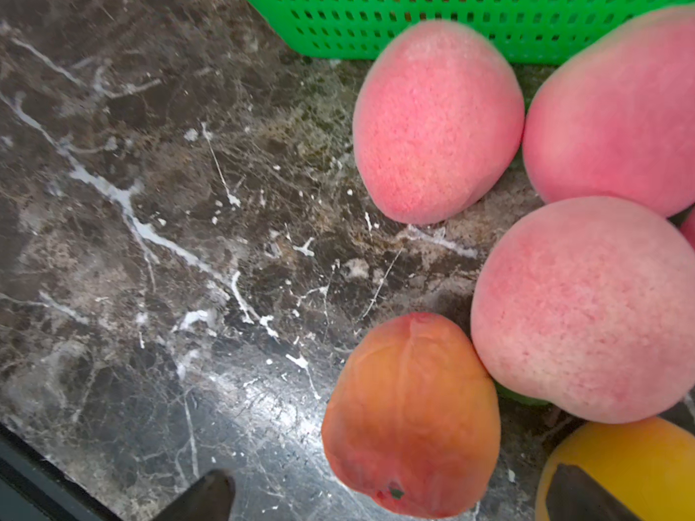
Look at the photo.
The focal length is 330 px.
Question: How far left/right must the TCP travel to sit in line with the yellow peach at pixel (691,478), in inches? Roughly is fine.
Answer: The left/right displacement of the yellow peach at pixel (691,478) relative to the tool tip is 4 inches right.

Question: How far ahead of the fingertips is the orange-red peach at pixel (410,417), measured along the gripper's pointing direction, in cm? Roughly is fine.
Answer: In the pointing direction, the distance still to close between the jaws and the orange-red peach at pixel (410,417) is 2 centimeters.

